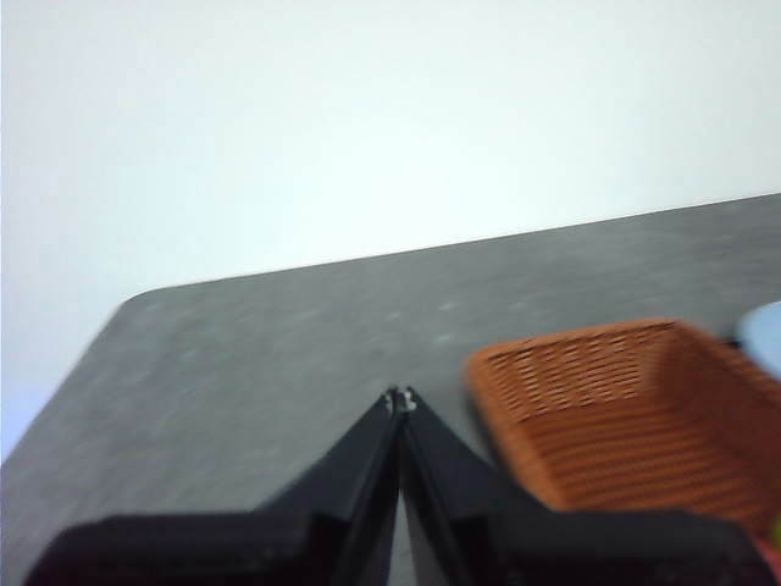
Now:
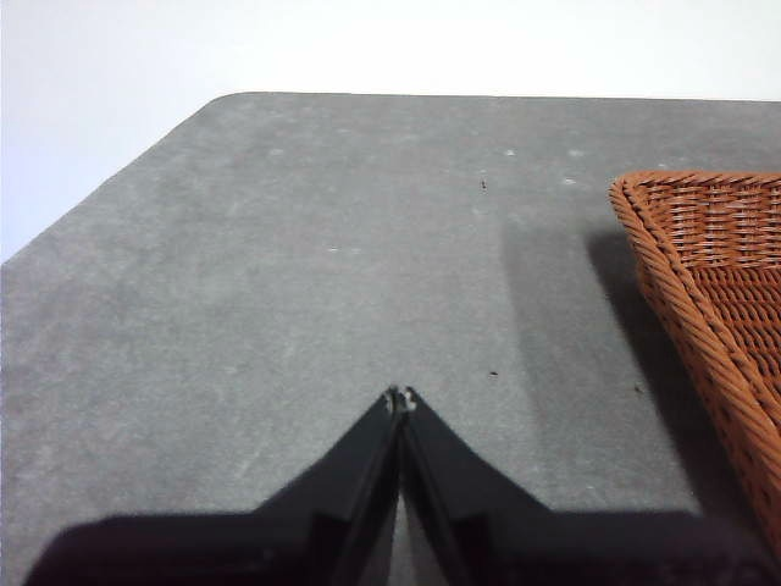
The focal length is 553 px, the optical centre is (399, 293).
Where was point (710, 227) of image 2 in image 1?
[549, 379]
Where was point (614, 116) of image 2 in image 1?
[474, 261]
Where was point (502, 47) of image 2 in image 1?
[371, 218]
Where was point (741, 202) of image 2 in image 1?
[568, 355]
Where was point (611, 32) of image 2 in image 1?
[456, 194]
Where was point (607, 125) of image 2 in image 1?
[469, 271]
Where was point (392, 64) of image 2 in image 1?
[281, 246]
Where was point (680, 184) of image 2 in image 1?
[519, 351]
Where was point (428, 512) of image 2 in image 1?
on the gripper
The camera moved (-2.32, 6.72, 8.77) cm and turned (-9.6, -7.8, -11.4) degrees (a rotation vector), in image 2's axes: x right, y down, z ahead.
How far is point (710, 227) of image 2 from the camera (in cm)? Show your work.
Match in image 1: (549, 379)
Lens distortion: small
With the camera's turn undone = (549, 379) rotated by (9.6, 7.8, 11.4) degrees = (618, 324)
Disparity in y = 324 - 227 = 97 px
Pixels from centre = 324 - 293 = 31 px
Depth = (focal length × move down - pixels from centre × move ahead) / disparity = (553 × 6.72 - 31 × 8.77) / 97 = (3716.16 - 271.87) / 97 = 3444.29 / 97 = 35.5 cm
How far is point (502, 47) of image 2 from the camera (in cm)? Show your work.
Match in image 1: (371, 218)
Lens distortion: small
With the camera's turn undone = (371, 218) rotated by (9.6, 7.8, 11.4) degrees = (472, 124)
Disparity in y = 124 - 47 = 77 px
Pixels from centre = 124 - 293 = -169 px
Depth = (focal length × move down - pixels from centre × move ahead) / disparity = (553 × 6.72 - (-169) × 8.77) / 77 = (3716.16 - (-1482.13)) / 77 = 5198.29 / 77 = 67.5 cm
